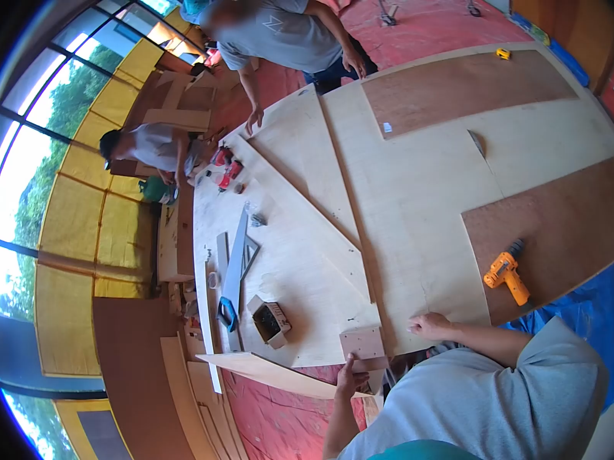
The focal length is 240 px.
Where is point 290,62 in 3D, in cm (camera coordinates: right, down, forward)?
(-10.5, -85.7, 99.0)

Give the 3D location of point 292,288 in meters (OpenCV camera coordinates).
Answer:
(-0.062, 0.231, 0.927)

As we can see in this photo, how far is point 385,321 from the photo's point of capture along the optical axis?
0.714m

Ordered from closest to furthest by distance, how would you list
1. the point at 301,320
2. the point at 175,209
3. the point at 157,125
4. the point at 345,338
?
the point at 345,338 < the point at 301,320 < the point at 157,125 < the point at 175,209

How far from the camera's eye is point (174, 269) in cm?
207.1

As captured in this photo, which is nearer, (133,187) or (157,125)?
(157,125)

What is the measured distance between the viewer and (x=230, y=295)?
1060 millimetres

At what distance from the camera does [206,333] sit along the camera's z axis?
3.582 feet

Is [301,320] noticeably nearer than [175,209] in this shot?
Yes

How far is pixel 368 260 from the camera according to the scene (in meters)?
0.796

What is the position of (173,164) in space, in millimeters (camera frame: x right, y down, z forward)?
(-940, -461, 1421)

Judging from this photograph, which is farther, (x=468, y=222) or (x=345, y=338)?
(x=345, y=338)

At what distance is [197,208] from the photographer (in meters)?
1.385

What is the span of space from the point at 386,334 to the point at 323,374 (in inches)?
44.18

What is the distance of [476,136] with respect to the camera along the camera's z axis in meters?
0.672

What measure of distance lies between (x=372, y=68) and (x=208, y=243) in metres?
1.358

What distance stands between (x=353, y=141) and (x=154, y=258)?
10.028 feet

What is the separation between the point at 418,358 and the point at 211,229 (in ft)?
3.841

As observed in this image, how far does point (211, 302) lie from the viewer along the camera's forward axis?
1142 mm

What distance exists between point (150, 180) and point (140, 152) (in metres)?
1.013

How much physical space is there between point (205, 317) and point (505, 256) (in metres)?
1.332

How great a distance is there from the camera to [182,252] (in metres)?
2.188

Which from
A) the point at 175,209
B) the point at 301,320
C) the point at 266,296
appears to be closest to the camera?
the point at 301,320
